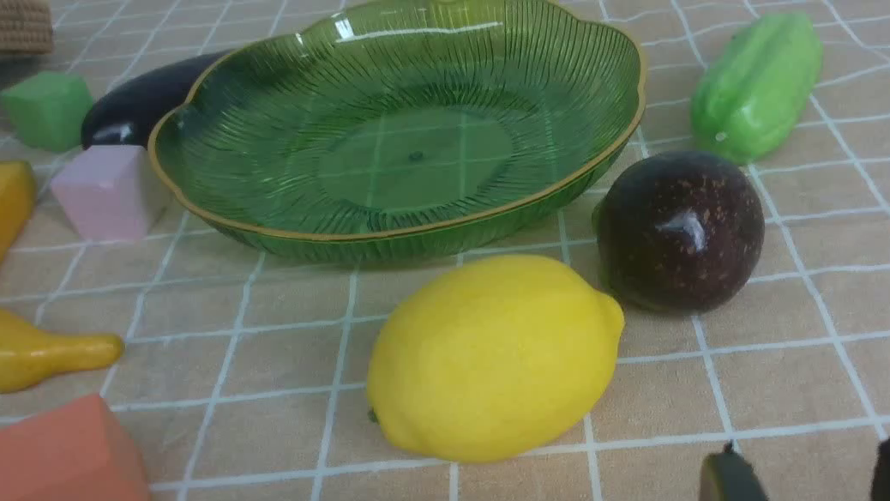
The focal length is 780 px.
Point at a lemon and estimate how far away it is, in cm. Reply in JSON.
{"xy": [492, 363], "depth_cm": 23.1}
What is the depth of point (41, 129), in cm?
46.3
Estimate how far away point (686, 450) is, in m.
0.26
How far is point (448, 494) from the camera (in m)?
0.26
